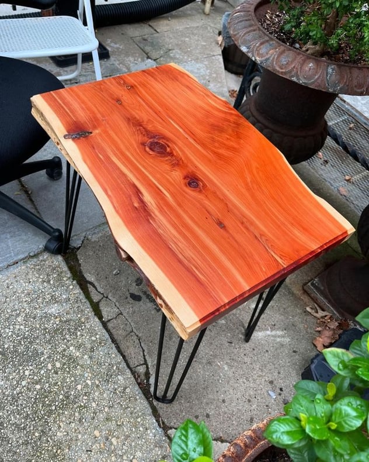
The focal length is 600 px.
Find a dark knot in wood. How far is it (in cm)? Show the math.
Pixel: (77, 135)
Opposite edges: (63, 137), (91, 133)
Apparent span = √((91 − 63)² + (137 − 133)²) = 28 px
Real span ≈ 5.2 cm
Distance = focal length × real span / apparent span = 600 × 5.2 / 28 = 111.4 cm
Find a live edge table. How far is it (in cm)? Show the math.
Pixel: (188, 195)
Opposite edges: (79, 85), (282, 314)
Apparent span = √((282 − 79)² + (314 − 85)²) = 306 px
Real span ≈ 53.5 cm
Distance = focal length × real span / apparent span = 600 × 53.5 / 306 = 104.9 cm
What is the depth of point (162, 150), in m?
1.093
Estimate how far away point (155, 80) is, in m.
1.222
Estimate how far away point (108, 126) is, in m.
1.108
